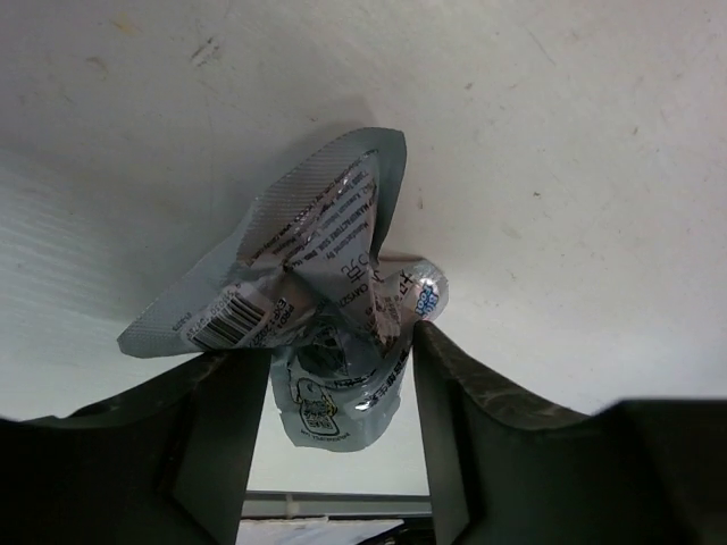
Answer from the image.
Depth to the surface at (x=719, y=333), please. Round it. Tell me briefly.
Looks like 0.26 m.
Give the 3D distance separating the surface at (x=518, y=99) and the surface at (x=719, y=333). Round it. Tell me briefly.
Best guess: 0.24 m.
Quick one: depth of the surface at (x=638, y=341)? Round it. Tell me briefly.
Close to 0.24 m.
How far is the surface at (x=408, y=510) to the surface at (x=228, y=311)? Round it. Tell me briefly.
Looks like 0.33 m.
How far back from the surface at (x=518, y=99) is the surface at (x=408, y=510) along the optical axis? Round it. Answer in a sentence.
It's 0.26 m farther away.
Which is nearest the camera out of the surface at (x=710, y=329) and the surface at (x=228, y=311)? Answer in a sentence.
The surface at (x=228, y=311) is nearer.
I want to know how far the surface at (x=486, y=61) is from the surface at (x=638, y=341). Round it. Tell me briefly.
Around 0.20 m.
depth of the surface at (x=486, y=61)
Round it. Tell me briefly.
Roughly 0.10 m from the viewpoint.
